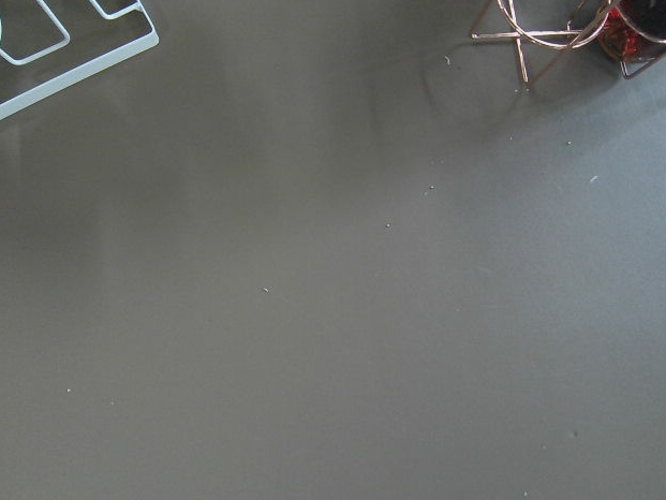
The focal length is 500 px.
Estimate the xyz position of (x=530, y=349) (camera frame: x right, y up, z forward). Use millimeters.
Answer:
(147, -74, 371)

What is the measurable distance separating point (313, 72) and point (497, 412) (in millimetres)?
290

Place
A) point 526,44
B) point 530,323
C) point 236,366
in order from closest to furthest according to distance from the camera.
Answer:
point 236,366 → point 530,323 → point 526,44

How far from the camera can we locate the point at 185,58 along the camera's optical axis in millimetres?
378

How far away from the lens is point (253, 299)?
14.05 inches

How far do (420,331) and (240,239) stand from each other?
14.7 cm

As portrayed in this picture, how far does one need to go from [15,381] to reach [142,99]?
215mm

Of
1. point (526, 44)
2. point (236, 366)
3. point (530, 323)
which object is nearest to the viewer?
point (236, 366)

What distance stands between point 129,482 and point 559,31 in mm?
471

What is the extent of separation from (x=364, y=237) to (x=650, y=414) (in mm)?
253

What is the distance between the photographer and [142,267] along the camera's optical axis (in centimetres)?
35.2

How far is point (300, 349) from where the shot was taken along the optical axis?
0.355m

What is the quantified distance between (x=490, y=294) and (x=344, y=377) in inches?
4.95

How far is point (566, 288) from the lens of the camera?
0.381m

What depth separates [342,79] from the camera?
1.275 ft

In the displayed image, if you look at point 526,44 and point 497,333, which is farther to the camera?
point 526,44

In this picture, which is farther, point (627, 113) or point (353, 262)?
point (627, 113)

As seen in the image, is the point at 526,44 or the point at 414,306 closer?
the point at 414,306

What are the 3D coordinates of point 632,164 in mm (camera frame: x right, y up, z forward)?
(242, 69, 403)

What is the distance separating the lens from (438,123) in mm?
391

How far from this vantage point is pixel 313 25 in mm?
393

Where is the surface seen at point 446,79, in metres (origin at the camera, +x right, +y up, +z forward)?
(0.090, 0.135, 0.398)

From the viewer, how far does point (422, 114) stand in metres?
0.391
